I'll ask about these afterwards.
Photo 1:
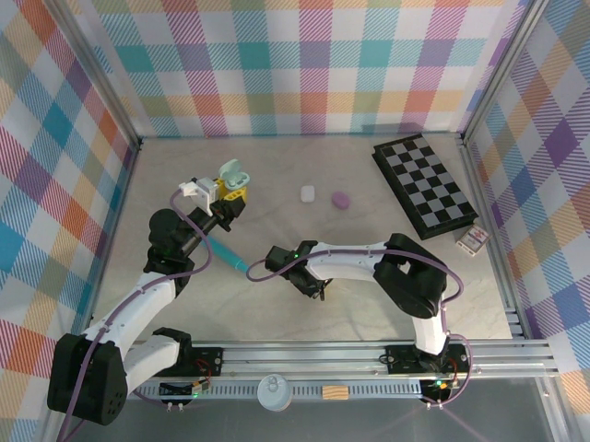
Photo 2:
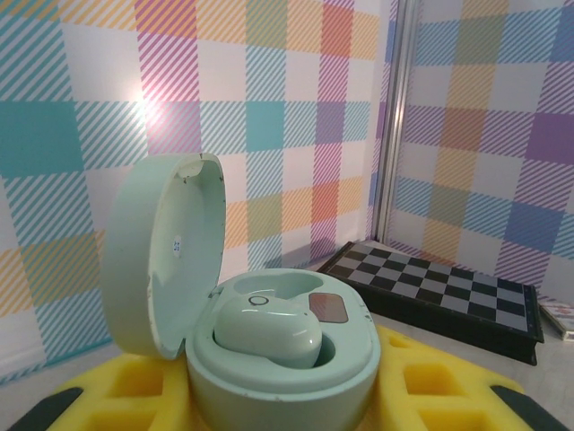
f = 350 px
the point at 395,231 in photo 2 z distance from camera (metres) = 0.95
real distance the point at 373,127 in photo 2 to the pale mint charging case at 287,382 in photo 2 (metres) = 0.87
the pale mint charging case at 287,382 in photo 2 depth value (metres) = 0.06
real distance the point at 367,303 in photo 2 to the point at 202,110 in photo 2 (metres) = 0.42
